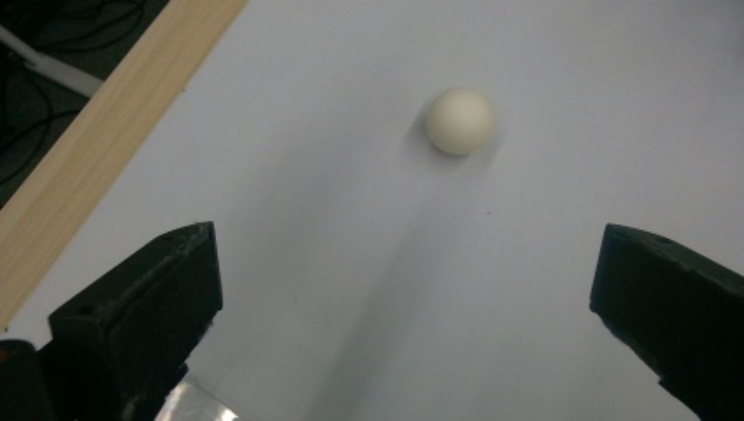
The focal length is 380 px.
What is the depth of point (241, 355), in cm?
23.4
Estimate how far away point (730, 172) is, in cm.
22.7
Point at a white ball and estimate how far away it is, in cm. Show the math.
Pixel: (460, 118)
Edges: (436, 145), (484, 96)
Apparent size = √((484 - 436)² + (145 - 96)²) = 69 px
Physical size ≈ 4.0 cm
Depth = focal length × physical size / apparent size = 380 × 4.0 / 69 = 22.0 cm
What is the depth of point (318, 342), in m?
0.23
